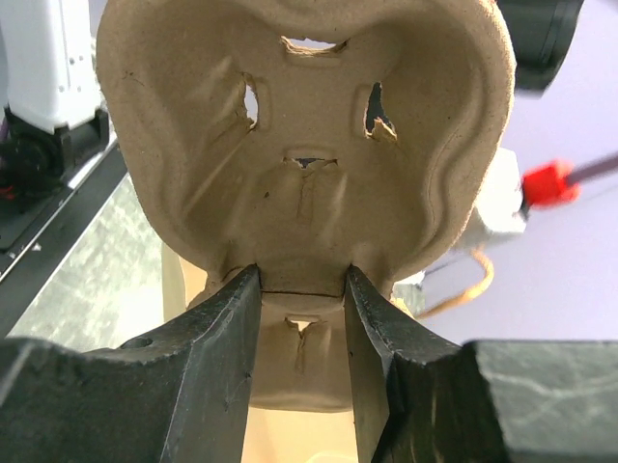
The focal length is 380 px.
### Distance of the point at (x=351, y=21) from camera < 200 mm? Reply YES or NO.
YES

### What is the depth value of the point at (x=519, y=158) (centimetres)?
Roughly 68.1 cm

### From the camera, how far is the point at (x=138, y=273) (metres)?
Roughly 0.510 m

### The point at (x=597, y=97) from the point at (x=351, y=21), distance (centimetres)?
Roughly 66.8 cm

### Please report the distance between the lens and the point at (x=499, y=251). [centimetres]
Roughly 83.6 cm

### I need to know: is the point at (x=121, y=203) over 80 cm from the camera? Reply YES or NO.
NO

